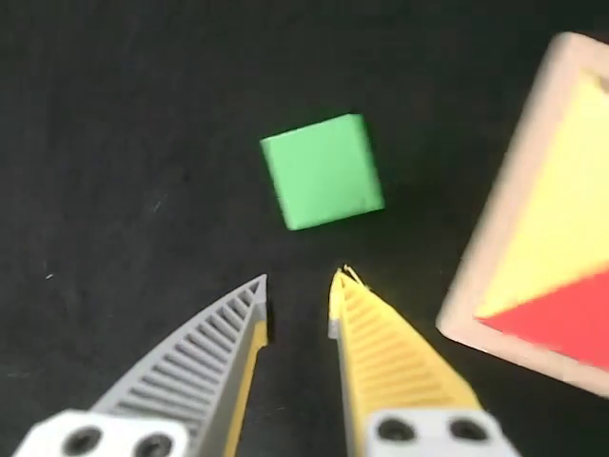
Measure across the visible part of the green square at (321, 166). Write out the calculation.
Physical size: about 3.5 cm
Endpoints: (310, 125), (337, 220)
Apparent size = sqrt((337 - 310)^2 + (220 - 125)^2) = 99 px
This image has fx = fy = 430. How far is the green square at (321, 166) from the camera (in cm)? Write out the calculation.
Distance from the camera = focal length * physical size / apparent size = 430 * 3.5 / 99 = 15.2 cm
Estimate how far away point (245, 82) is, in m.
0.158
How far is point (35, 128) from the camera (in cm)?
16.2
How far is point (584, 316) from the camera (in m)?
0.170
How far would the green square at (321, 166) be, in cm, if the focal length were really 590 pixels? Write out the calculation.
Distance from the camera = focal length * physical size / apparent size = 590 * 3.5 / 99 = 20.9 cm
